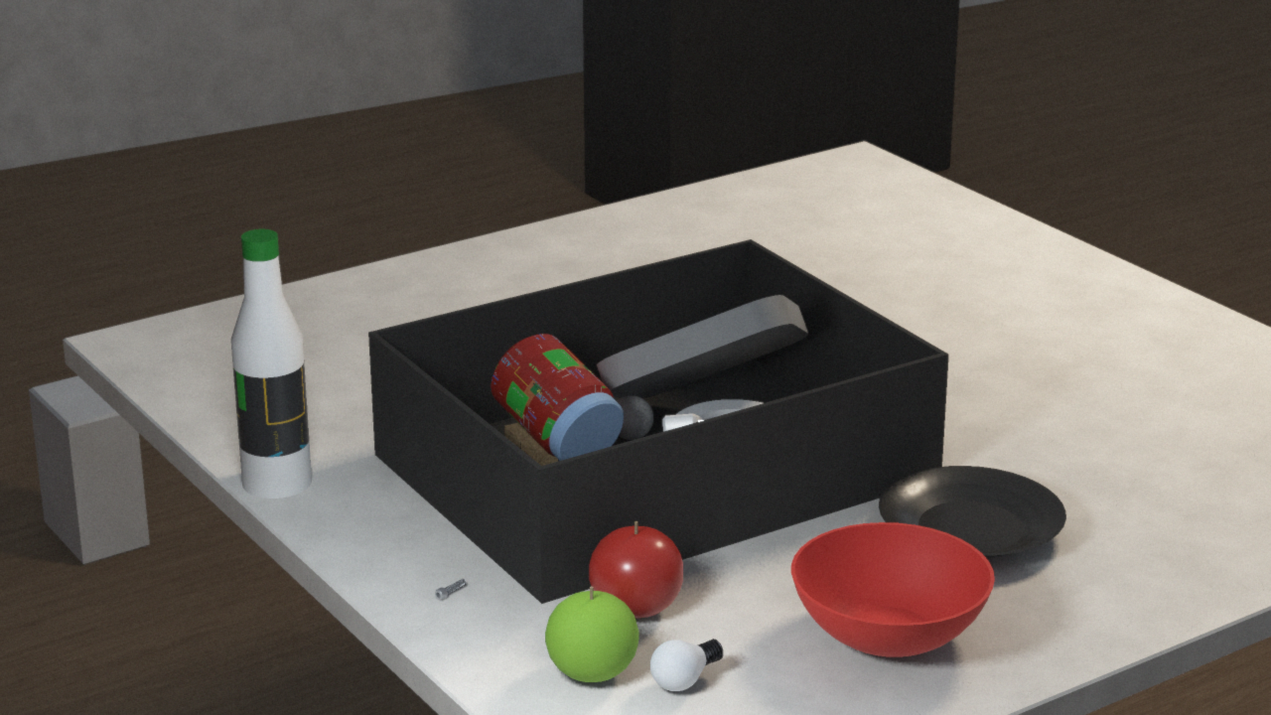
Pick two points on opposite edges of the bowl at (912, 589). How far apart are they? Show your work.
True span ≈ 14.9 cm
Edge pixels: (796, 589), (991, 589)
Span in pixels = 991 - 796 = 195 px
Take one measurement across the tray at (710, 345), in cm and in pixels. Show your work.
True span ≈ 18.1 cm
Edge pixels: (606, 385), (800, 312)
Span in pixels = √((800 - 606)² + (385 - 312)²) = 207 px
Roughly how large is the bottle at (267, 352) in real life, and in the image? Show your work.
True span ≈ 23.7 cm
Edge pixels: (259, 229), (277, 497)
Span in pixels = √((277 - 259)² + (497 - 229)²) = 269 px
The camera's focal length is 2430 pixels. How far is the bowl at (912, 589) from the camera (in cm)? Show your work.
Depth = focal length · true span / span in pixels = 2430 · 14.9 / 195 = 185.7 cm
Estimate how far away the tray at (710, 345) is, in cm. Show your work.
Depth = focal length · true span / span in pixels = 2430 · 18.1 / 207 = 212.5 cm
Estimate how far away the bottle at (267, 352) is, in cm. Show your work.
Depth = focal length · true span / span in pixels = 2430 · 23.7 / 269 = 214.1 cm
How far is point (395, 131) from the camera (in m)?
4.89
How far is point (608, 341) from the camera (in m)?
2.24
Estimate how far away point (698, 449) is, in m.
1.95
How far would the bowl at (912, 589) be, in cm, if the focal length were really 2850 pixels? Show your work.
Depth = focal length · true span / span in pixels = 2850 · 14.9 / 195 = 217.8 cm
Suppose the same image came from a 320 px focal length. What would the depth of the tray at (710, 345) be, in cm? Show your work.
Depth = focal length · true span / span in pixels = 320 · 18.1 / 207 = 28.0 cm
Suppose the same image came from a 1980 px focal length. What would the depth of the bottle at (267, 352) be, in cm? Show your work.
Depth = focal length · true span / span in pixels = 1980 · 23.7 / 269 = 174.4 cm
